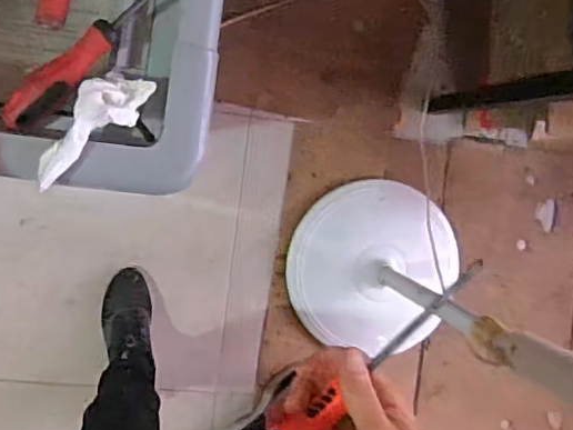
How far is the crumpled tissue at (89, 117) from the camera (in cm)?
46.7
